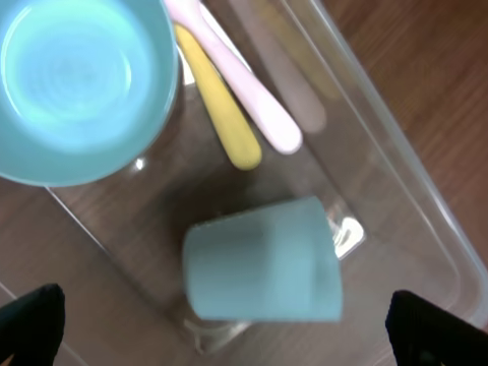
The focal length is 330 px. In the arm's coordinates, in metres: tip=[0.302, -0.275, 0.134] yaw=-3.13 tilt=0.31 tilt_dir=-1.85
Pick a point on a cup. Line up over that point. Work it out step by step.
Cup: at (261, 264)
Going straight down, the gripper lands at: (208, 199)
Offset right in the picture ~ 0.024 m
Offset up in the picture ~ -0.017 m
Picture right, in the arm's axes = (cos(yaw), sin(yaw)) = (cos(-3.13), sin(-3.13)) = (-1.000, -0.012)
Picture up, in the arm's axes = (-sin(yaw), cos(yaw)) = (0.012, -1.000)
Move = offset right * picture right + offset up * picture up = 0.024 * (-1.000, -0.012) + (-0.017) * (0.012, -1.000) = (-0.024, 0.017) m
Target = tip + move = (0.302, -0.275) + (-0.024, 0.017) = (0.278, -0.258) m
Length of the move = sqrt((-0.024)**2 + 0.017**2) = 0.029 m
Lined up already (within 0.02 m)? 0.029 >= 0.02, so no
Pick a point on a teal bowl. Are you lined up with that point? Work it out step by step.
Teal bowl: at (42, 75)
Going straight down, the gripper lands at: (208, 199)
Offset right in the picture ~ -0.099 m
Offset up in the picture ~ 0.080 m
Picture right, in the arm's axes = (cos(yaw), sin(yaw)) = (cos(-3.13), sin(-3.13)) = (-1.000, -0.012)
Picture up, in the arm's axes = (-sin(yaw), cos(yaw)) = (0.012, -1.000)
Move = offset right * picture right + offset up * picture up = -0.099 * (-1.000, -0.012) + 0.080 * (0.012, -1.000) = (0.100, -0.079) m
Target = tip + move = (0.302, -0.275) + (0.100, -0.079) = (0.402, -0.354) m
Length of the move = sqrt(0.100**2 + (-0.079)**2) = 0.127 m
Lined up (within 0.02 m)? 0.127 >= 0.02, so no
